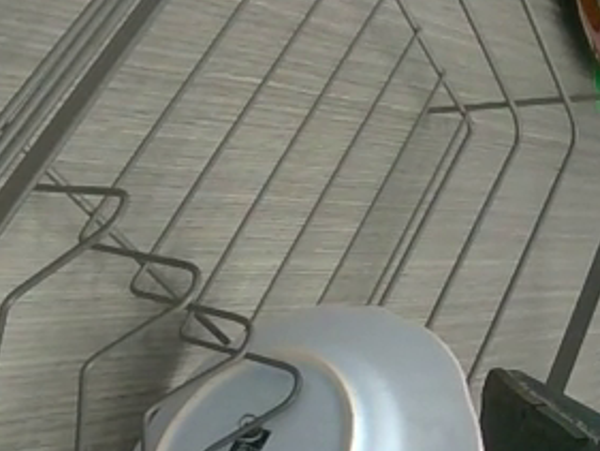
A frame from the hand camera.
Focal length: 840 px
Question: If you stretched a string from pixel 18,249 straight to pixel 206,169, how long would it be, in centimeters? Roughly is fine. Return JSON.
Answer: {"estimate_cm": 9}

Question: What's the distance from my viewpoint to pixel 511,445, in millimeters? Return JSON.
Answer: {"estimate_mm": 129}

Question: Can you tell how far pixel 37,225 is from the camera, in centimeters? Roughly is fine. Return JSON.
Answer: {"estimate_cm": 30}

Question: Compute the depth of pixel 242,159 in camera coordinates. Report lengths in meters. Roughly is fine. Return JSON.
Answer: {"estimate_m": 0.38}

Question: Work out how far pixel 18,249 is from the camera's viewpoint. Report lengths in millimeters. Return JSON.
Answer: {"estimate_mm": 298}

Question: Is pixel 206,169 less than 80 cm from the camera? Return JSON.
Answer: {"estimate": true}

